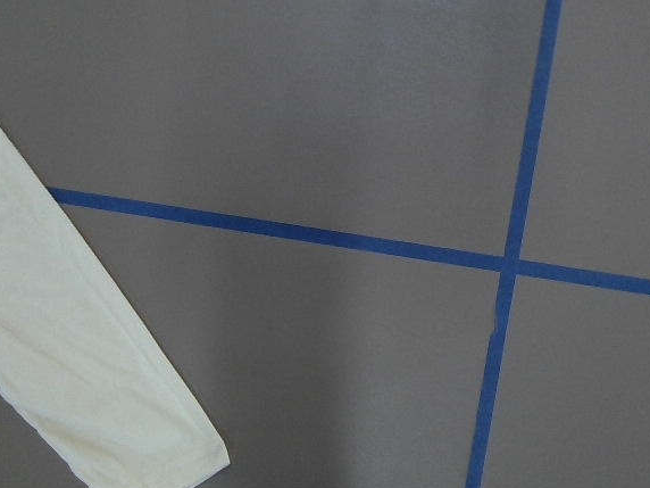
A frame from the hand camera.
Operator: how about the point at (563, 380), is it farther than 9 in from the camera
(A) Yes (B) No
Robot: A
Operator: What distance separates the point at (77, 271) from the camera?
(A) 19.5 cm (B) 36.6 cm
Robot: B
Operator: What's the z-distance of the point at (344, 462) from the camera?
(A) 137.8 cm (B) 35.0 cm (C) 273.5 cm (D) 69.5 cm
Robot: B
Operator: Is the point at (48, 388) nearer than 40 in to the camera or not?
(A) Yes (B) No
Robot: A
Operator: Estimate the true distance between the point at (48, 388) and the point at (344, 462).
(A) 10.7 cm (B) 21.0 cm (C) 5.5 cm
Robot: B
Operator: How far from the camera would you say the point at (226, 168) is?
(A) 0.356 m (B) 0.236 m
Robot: A
